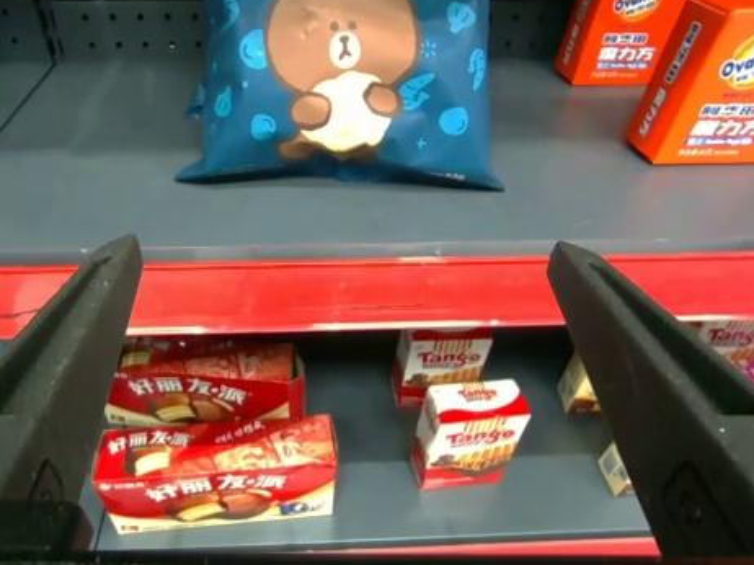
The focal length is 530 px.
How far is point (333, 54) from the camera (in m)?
0.295
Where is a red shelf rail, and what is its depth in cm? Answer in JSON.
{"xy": [348, 294], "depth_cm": 30.4}
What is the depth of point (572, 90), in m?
0.481
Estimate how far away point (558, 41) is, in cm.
52.7
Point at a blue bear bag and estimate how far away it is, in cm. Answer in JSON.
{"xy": [340, 97], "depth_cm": 30.3}
